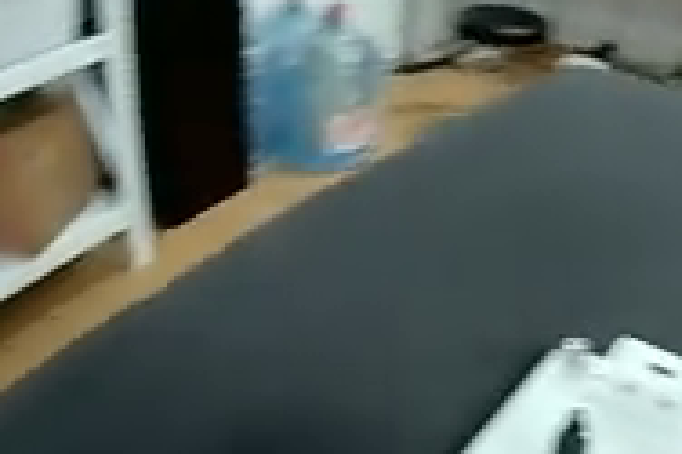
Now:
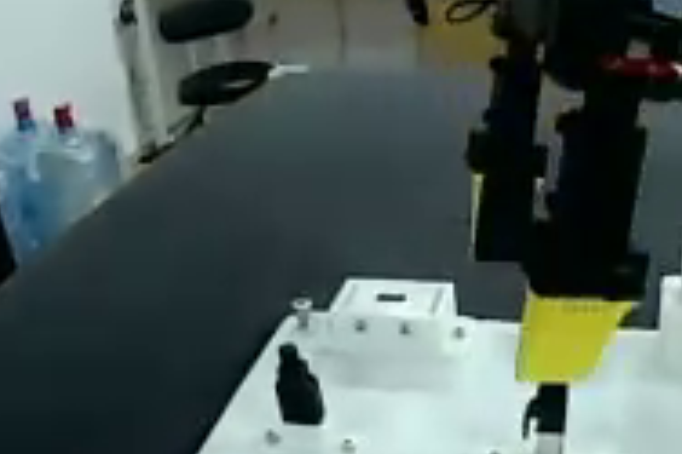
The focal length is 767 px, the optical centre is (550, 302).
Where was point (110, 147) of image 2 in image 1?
[373, 52]
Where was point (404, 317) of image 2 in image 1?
[668, 392]
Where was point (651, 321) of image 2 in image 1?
out of view
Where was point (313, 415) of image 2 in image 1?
out of view
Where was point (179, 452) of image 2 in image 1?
[440, 453]
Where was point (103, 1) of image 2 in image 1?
out of view
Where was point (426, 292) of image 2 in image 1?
out of view
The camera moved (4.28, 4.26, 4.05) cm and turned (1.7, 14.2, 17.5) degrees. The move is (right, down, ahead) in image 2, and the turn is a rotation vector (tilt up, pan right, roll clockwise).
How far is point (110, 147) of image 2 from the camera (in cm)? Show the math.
Same point in image 1: (373, 52)
Lens distortion: too large to triangulate
Estimated depth ≈ 179.6 cm
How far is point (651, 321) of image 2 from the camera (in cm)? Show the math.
Same point in image 1: out of view, so can't triangulate
Estimated depth ≈ 36.3 cm
